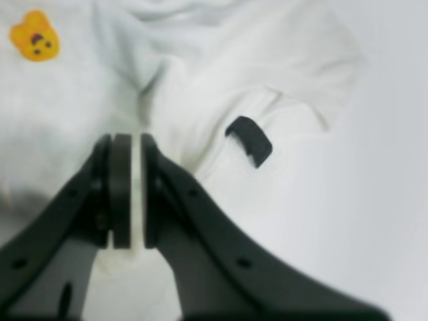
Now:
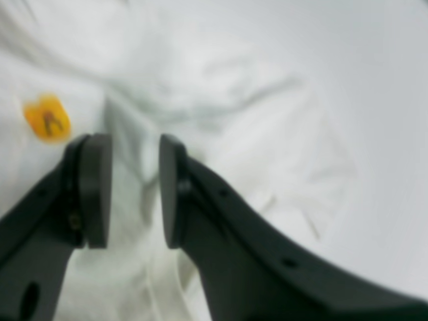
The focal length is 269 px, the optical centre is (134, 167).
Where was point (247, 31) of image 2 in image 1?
out of view
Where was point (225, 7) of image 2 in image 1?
out of view
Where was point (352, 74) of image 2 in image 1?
out of view
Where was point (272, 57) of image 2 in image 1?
out of view
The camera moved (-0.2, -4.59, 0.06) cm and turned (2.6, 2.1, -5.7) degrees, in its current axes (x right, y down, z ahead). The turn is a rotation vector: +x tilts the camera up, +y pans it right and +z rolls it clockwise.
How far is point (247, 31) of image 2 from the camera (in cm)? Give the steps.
Match in image 1: out of view, so can't triangulate
Depth ≈ 22.6 cm
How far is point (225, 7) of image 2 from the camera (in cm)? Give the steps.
Match in image 1: out of view, so can't triangulate
Depth ≈ 22.8 cm
